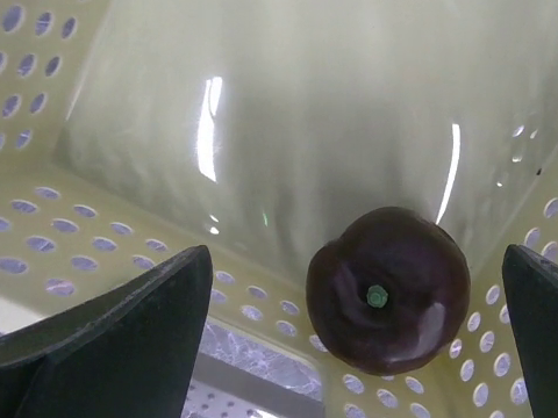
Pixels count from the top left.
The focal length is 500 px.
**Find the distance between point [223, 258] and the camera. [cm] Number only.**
22.6

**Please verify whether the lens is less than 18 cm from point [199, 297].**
yes

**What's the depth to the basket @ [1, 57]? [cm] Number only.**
16.3

